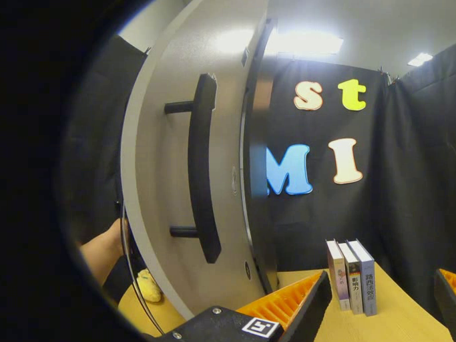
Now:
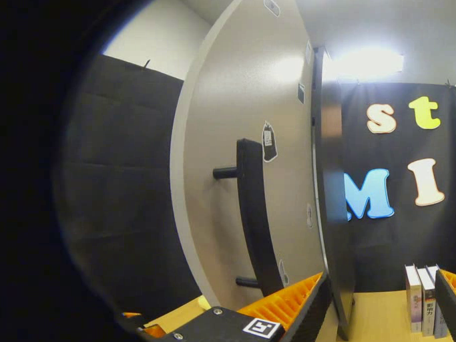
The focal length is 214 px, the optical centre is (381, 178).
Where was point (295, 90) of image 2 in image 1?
[241, 54]
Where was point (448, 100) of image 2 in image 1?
[377, 85]
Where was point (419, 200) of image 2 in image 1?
[338, 178]
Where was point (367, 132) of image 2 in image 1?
[293, 107]
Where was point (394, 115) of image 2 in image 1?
[322, 94]
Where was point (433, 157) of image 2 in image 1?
[354, 137]
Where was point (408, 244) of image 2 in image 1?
[326, 221]
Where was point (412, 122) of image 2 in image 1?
[338, 102]
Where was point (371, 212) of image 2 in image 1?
[289, 188]
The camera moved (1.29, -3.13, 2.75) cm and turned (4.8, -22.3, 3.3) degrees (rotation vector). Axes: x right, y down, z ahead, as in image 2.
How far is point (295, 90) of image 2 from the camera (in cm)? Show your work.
Match in image 1: (241, 54)
Lens distortion: too large to triangulate
Estimated depth ≈ 34.6 cm
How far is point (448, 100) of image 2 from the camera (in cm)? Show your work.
Match in image 1: (377, 85)
Lens distortion: too large to triangulate
Estimated depth ≈ 138.7 cm
